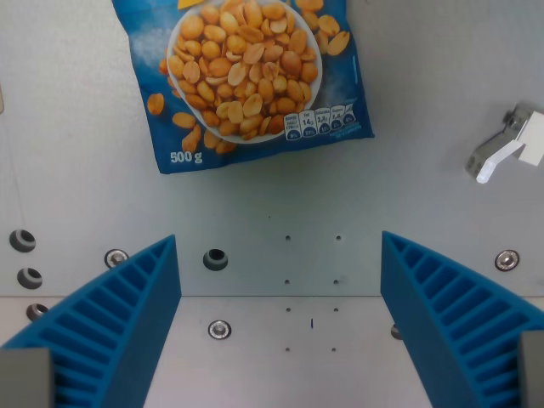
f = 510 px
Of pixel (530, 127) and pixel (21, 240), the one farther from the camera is pixel (21, 240).
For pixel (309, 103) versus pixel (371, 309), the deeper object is pixel (371, 309).
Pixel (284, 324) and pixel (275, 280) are 3.8 centimeters apart.
